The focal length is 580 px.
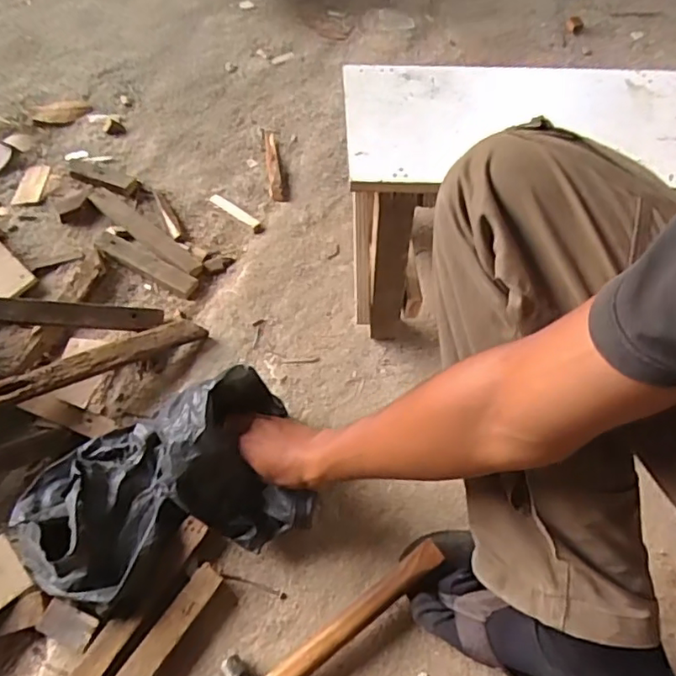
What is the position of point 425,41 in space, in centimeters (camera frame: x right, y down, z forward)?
(17.6, -60.2, 117.8)

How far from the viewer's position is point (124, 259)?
0.858m

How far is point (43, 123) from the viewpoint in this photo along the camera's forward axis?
1.028 metres

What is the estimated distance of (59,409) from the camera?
72.0 cm

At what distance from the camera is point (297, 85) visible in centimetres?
112.4

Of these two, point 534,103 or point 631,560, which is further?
point 534,103

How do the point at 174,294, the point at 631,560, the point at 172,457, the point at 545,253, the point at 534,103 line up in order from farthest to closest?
the point at 174,294 > the point at 534,103 > the point at 172,457 > the point at 631,560 > the point at 545,253

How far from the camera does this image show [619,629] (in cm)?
47.4

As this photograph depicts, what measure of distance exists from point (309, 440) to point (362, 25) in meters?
0.993

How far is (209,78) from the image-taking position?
1103mm

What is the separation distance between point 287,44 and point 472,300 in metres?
0.939

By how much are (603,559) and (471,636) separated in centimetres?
17.6

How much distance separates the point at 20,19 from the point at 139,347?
37.69 inches

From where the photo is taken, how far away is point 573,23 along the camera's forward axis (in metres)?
1.250

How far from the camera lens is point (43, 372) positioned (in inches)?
27.19

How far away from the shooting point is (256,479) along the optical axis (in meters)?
0.620

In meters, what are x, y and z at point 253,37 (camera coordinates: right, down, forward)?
(-0.174, -0.617, 1.177)

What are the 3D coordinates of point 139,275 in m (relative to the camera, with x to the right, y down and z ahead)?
(-0.296, -0.093, 0.854)

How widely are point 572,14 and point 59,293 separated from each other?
1.188 metres

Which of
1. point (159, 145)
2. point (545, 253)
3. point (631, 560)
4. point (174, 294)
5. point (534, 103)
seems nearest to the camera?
point (545, 253)

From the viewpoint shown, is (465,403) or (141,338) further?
(141,338)

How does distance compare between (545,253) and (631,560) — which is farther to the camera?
(631,560)

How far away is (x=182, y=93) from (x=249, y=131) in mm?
170
